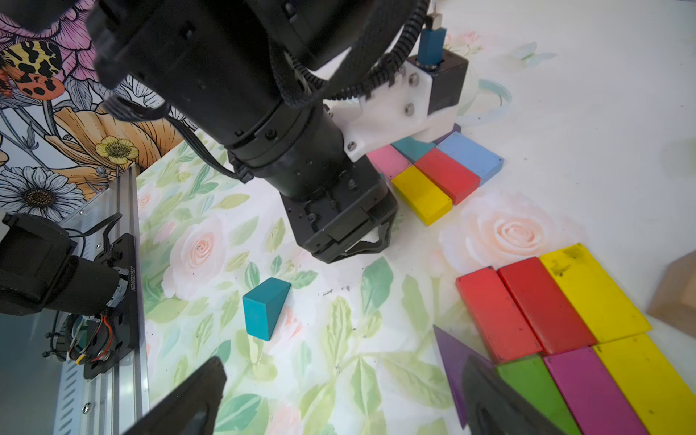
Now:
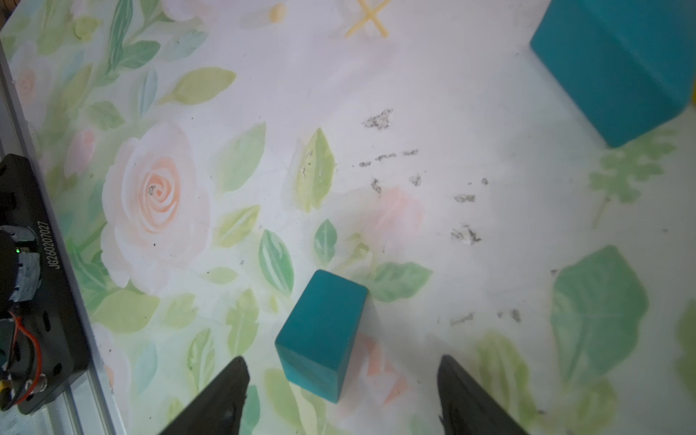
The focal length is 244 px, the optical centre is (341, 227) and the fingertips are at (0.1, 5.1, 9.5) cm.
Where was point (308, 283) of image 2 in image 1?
[264, 280]
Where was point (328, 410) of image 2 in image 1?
[264, 345]
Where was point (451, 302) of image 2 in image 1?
[324, 285]
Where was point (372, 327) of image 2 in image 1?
[290, 301]
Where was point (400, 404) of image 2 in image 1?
[297, 337]
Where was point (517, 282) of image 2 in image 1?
[350, 274]
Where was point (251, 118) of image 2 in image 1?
[253, 214]
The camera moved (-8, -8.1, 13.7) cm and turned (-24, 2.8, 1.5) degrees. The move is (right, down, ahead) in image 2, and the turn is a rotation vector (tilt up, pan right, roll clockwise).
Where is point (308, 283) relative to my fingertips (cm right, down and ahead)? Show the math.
Match in image 1: (264, 280)
Lens distortion: small
Without the rotation = (264, 280) rotated by (24, -2.8, -1.5) degrees = (251, 178)
Parallax in y = 178 - 283 = -105 px
Pixels from centre = 178 - 227 = -49 px
Depth = (focal length · move down - pixels from centre · move ahead) / parallax = (244 · (-8.1) - (-49) · 13.7) / (-105) = (-1976.4 - (-671.3)) / (-105) = -1305.1 / (-105) = 12.4 cm
Right of the camera ≈ -1.7 cm
Down from the camera ≈ 2.7 cm
From the fingertips = (right, down, depth) - fingertips = (-1.7, 2.7, 12.4) - (0.1, 5.1, 9.5) = (-1.8, -2.4, 2.9) cm
If I closed now, would that point be between the fingertips? no
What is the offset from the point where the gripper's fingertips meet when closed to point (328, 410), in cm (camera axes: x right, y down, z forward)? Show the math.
Match in image 1: (264, 345)
Lens distortion: small
Without the rotation = (264, 345) rotated by (24, -2.8, -1.5) degrees = (261, 237)
Parallax in y = 237 - 410 = -173 px
Pixels from centre = 237 - 227 = 10 px
Depth = (focal length · move down - pixels from centre · move ahead) / parallax = (244 · (-8.1) - 10 · 13.7) / (-173) = (-1976.4 - 137) / (-173) = -2113.4 / (-173) = 12.2 cm
Right of the camera ≈ -0.6 cm
Down from the camera ≈ 8.5 cm
From the fingertips = (right, down, depth) - fingertips = (-0.6, 8.5, 12.2) - (0.1, 5.1, 9.5) = (-0.7, 3.4, 2.7) cm
If I closed now, would that point be between the fingertips? no
